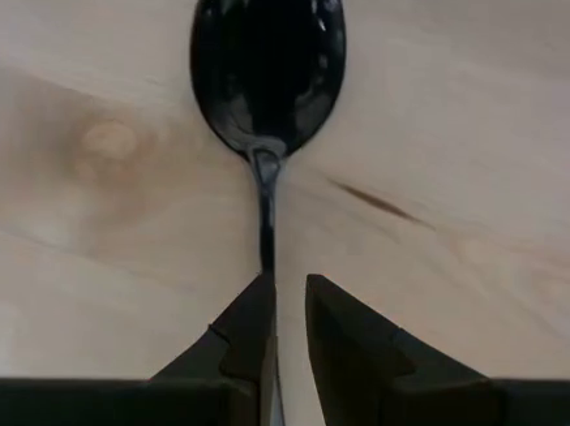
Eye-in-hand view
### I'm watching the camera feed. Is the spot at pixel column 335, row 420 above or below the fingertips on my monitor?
In the image, the spot at pixel column 335, row 420 is below the fingertips.

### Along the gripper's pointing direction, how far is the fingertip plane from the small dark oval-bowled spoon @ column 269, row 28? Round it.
Approx. 1 inch.

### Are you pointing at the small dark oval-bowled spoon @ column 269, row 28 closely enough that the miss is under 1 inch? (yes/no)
No.

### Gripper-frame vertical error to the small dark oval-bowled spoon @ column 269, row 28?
It's 6.5 cm up in the gripper's frame.

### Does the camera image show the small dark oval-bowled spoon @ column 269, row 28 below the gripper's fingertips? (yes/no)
No.

